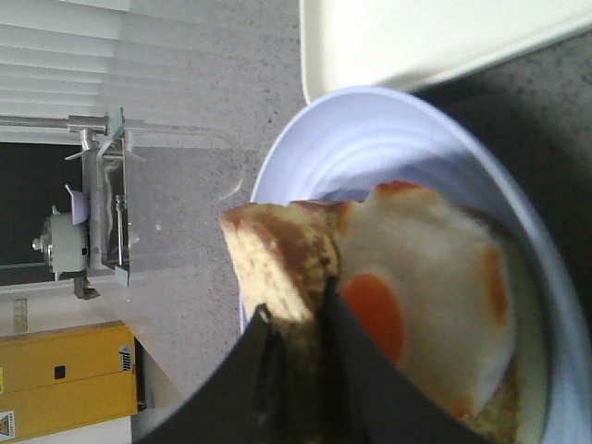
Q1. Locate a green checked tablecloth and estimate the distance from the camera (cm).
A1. This photo doesn't show any green checked tablecloth.

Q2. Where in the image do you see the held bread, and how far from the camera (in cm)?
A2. (x=278, y=265), 9.5 cm

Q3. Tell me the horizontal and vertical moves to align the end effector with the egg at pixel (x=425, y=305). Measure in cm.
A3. Right: 3.1 cm, up: 0.9 cm

